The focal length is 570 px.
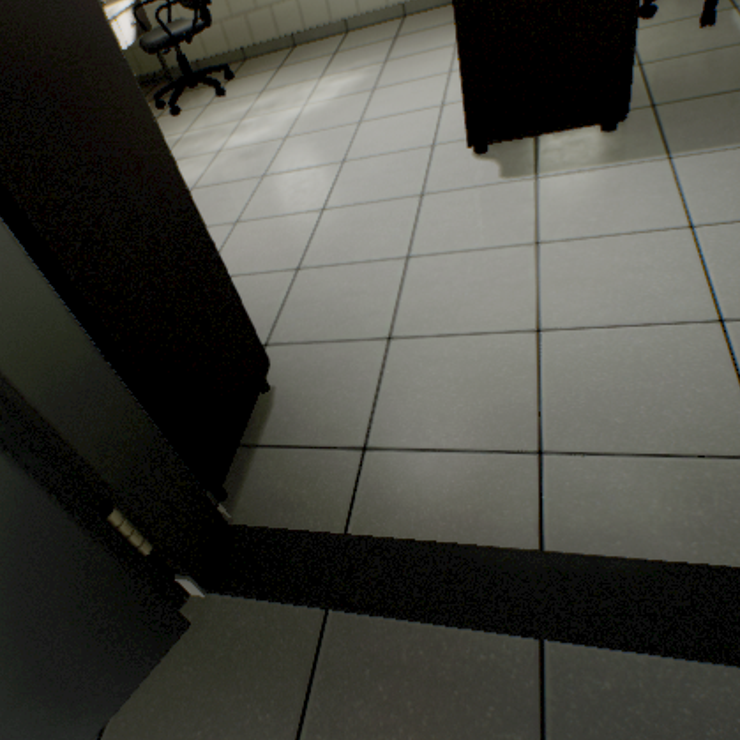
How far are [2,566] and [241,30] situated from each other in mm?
5475

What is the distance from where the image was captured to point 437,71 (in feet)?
12.7

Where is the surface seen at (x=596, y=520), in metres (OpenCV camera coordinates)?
(0.54, 0.37, 1.44)

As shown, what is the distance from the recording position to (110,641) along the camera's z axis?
120cm

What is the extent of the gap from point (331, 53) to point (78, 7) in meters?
4.05

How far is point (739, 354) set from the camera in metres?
1.72

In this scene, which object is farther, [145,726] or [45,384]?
[145,726]

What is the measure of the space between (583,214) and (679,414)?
1040 mm

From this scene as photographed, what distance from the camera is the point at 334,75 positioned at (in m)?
4.36

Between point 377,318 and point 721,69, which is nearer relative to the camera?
point 377,318

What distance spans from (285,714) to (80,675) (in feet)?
1.53

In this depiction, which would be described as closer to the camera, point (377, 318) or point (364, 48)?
point (377, 318)

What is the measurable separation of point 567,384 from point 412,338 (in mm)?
551

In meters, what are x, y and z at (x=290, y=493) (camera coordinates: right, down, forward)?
(-0.25, 0.38, 1.68)

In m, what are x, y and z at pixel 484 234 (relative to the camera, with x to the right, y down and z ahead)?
(0.45, -0.55, 2.42)

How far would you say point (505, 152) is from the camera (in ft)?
9.39

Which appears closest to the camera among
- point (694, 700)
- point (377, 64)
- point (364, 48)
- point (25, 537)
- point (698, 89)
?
point (25, 537)

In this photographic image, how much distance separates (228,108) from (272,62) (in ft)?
2.95

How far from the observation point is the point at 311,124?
3769mm

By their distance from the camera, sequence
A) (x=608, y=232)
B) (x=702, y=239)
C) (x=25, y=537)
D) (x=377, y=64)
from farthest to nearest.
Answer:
1. (x=377, y=64)
2. (x=608, y=232)
3. (x=702, y=239)
4. (x=25, y=537)

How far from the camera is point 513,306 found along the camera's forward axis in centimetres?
207

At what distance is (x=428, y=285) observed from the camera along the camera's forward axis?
2261 mm

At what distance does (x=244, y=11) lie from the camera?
16.6 feet
